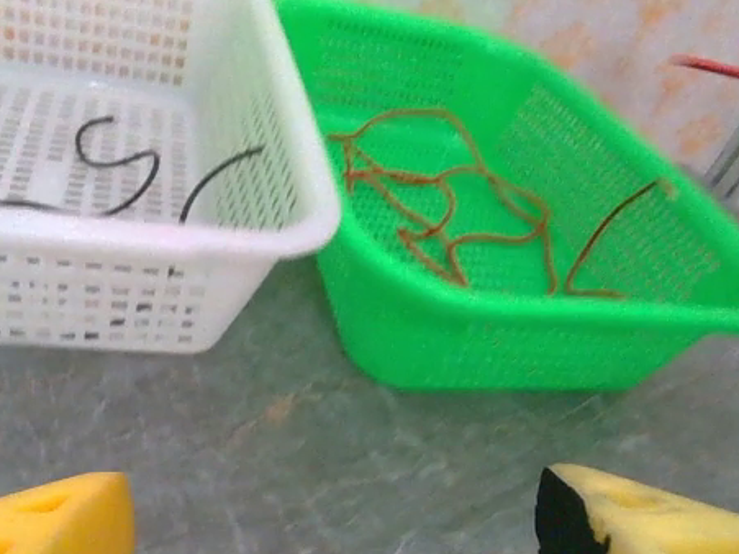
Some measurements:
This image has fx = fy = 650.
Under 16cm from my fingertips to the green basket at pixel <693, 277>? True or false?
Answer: false
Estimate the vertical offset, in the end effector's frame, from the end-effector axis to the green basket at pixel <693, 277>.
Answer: 10.5cm down
